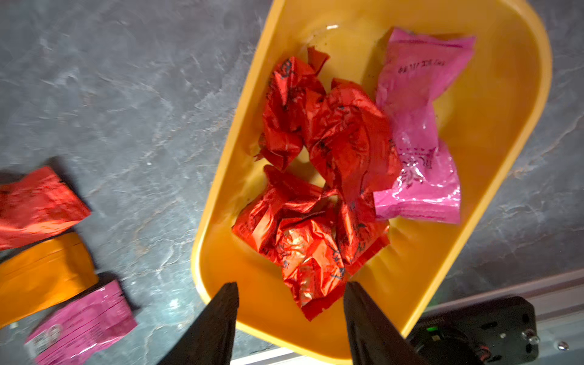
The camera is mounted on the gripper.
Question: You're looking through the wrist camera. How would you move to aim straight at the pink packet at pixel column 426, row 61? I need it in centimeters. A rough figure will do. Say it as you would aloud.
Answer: Right: nine centimetres, up: nine centimetres.

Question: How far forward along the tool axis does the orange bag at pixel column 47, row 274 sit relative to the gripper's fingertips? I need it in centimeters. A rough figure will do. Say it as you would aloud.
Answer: Seven centimetres.

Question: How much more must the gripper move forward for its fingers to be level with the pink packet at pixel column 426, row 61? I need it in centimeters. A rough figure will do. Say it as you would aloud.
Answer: Nine centimetres.

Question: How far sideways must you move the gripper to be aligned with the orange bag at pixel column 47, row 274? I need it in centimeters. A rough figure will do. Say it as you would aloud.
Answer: Left: twenty-three centimetres.

